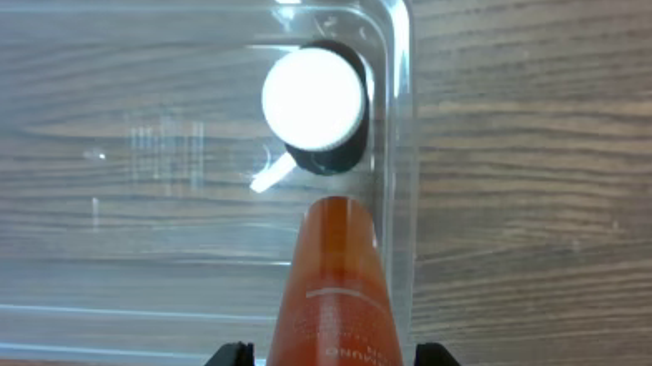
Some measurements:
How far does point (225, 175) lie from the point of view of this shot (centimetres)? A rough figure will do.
about 28 centimetres

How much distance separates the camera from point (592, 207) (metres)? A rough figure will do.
about 0.26 metres

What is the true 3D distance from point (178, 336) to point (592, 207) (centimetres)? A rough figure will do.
about 22 centimetres

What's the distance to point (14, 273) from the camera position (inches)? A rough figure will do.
about 12 inches

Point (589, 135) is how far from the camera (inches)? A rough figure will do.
about 10 inches

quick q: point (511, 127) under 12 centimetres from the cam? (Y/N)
N

